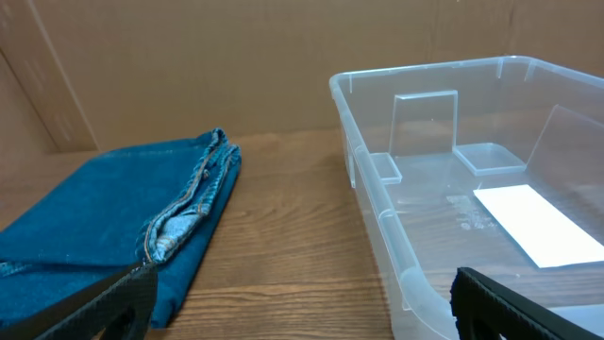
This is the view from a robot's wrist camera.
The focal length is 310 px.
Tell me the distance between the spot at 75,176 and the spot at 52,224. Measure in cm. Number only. 11.5
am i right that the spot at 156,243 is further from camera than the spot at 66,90 no
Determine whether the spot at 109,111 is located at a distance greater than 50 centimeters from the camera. yes
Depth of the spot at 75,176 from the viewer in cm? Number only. 45.9
